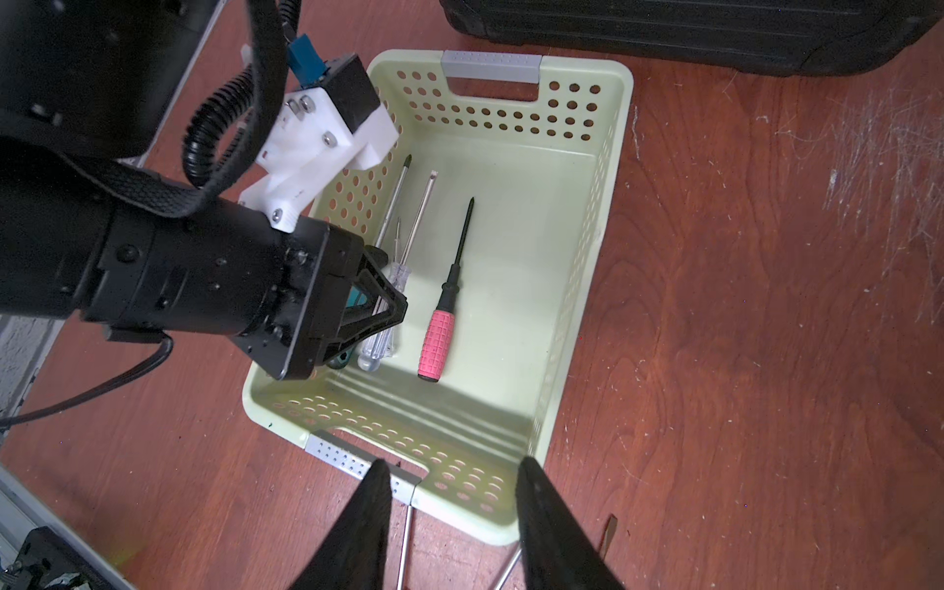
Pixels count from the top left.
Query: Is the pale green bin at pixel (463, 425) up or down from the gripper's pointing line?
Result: down
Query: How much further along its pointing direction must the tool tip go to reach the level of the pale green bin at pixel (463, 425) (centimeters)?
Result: 13.6 cm
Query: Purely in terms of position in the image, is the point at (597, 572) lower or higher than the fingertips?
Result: lower
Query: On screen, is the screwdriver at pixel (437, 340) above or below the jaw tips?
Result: above
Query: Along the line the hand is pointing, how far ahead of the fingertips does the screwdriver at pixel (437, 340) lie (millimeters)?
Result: 166 mm
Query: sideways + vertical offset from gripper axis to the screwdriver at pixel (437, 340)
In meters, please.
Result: left: 0.021 m, then down: 0.069 m
